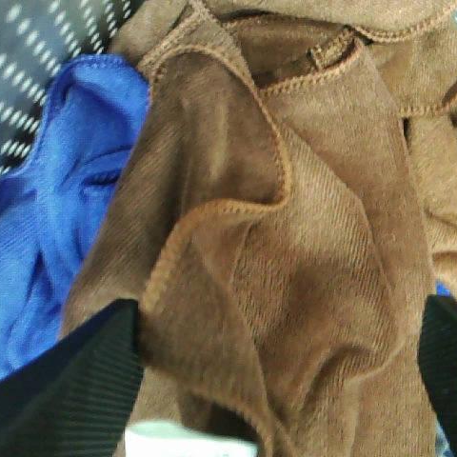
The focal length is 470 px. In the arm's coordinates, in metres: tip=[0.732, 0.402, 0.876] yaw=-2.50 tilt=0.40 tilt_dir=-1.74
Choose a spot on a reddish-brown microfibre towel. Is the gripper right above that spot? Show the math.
Reddish-brown microfibre towel: pixel (270, 235)
Where the gripper would land: (234, 280)
Error right in the picture ≈ 0.013 m
Error up in the picture ≈ 0.016 m
Picture right, in the arm's axes = (cos(yaw), sin(yaw)) = (cos(-2.50), sin(-2.50)) = (-0.801, -0.598)
Picture up, in the arm's axes = (-sin(yaw), cos(yaw)) = (0.598, -0.801)
Move = error right × picture right + error up × picture up = 0.013 × (-0.801, -0.598) + 0.016 × (0.598, -0.801) = (-0.001, -0.021) m
Target = tip + move = (0.732, 0.402) + (-0.001, -0.021) = (0.731, 0.381) m
Length of the move = √((-0.001)² + (-0.021)²) = 0.021 m
Lined up (within 0.02 m)? 0.021 ≥ 0.02, so no
